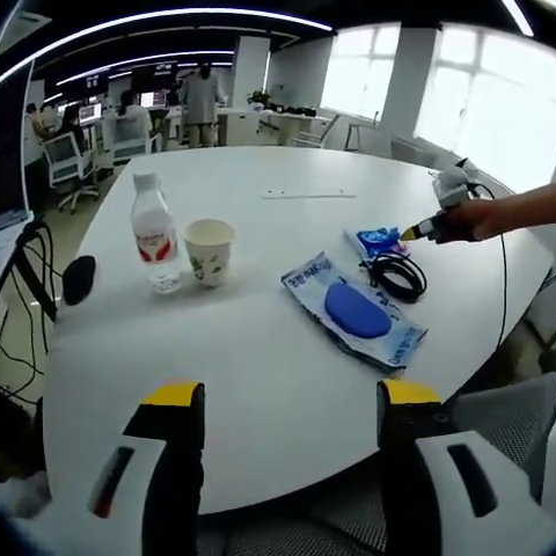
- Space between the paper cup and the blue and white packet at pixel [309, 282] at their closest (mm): 78 mm
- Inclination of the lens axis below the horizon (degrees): 43 deg
